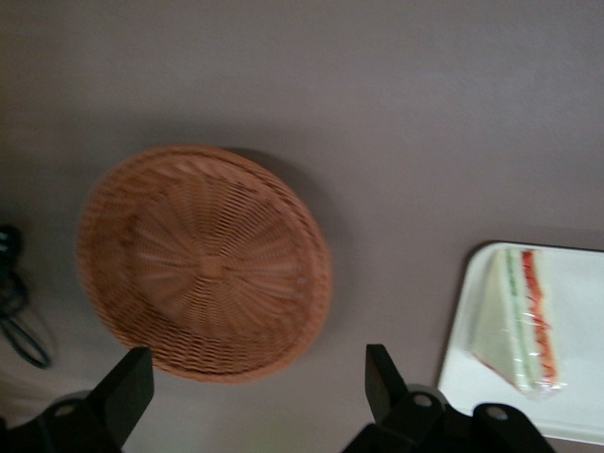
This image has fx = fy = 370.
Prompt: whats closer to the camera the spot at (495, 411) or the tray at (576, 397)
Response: the spot at (495, 411)

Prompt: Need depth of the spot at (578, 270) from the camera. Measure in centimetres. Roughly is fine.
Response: 41 cm

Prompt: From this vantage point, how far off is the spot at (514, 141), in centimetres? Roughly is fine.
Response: 37 cm

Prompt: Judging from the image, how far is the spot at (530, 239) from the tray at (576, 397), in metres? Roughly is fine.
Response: 0.23 m

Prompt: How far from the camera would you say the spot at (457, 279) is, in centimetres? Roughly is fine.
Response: 43 cm

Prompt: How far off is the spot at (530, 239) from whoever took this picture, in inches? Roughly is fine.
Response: 16 in

